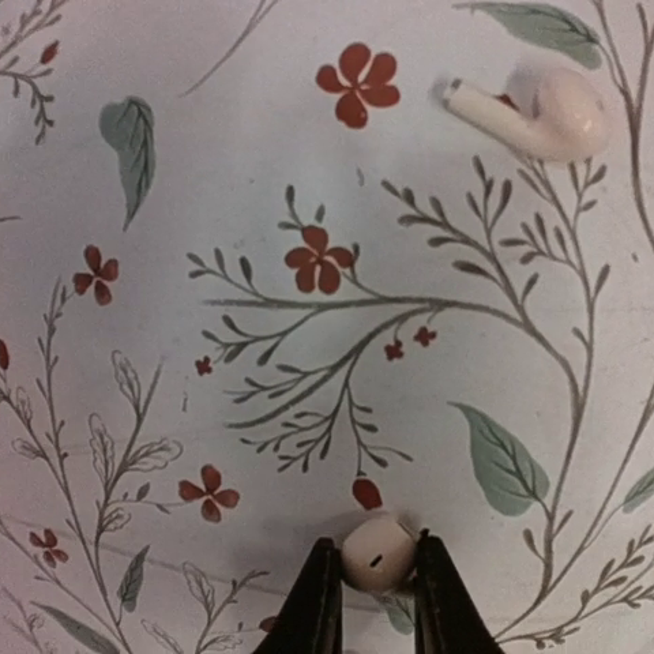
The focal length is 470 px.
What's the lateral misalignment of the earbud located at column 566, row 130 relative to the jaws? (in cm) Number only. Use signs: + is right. +3.4
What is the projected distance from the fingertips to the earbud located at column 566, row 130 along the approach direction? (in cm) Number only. 1.9
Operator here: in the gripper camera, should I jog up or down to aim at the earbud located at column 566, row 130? up
